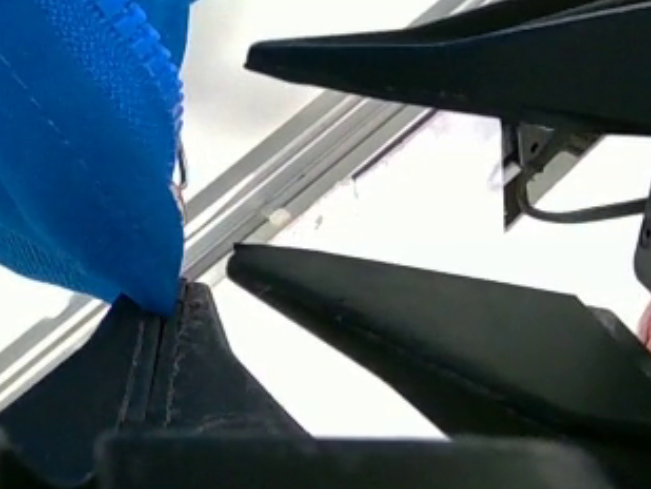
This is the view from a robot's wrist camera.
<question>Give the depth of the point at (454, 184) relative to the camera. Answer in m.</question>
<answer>0.421 m</answer>
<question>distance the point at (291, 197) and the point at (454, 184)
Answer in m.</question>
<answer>0.108 m</answer>
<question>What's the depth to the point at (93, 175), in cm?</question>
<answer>10.8 cm</answer>
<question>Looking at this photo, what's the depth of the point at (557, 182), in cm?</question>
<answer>49.8 cm</answer>
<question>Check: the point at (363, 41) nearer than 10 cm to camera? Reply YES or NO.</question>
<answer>NO</answer>
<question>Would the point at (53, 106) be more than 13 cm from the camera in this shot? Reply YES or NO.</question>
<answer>NO</answer>
